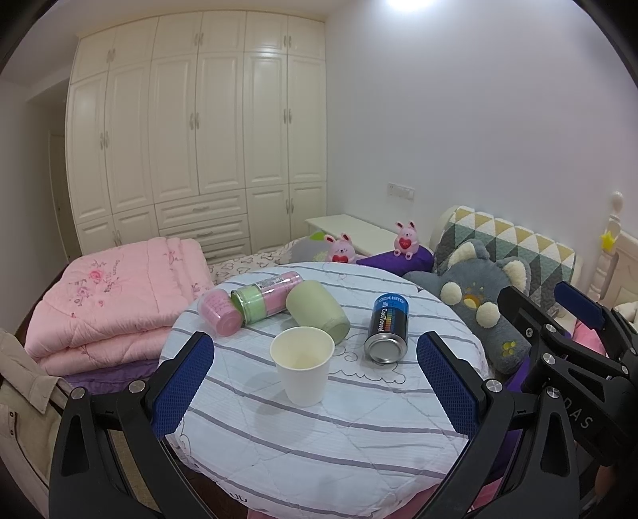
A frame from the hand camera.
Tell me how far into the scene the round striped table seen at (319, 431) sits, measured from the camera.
23.8cm.
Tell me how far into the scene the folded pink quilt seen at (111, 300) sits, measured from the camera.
71.5cm.
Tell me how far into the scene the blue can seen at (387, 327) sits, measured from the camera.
33.0cm.
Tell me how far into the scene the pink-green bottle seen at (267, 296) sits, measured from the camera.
42.4cm.
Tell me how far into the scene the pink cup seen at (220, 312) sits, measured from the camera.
38.3cm.
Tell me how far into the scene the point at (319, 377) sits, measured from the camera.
24.8cm.
